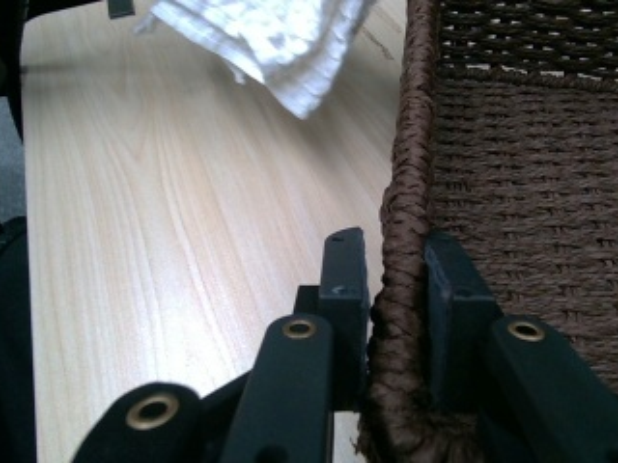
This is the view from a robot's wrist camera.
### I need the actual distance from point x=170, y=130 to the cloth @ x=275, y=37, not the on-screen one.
12 centimetres

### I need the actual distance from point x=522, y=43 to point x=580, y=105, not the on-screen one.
5 centimetres

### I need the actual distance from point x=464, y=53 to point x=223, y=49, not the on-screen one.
15 centimetres

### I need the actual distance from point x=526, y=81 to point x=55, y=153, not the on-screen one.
31 centimetres

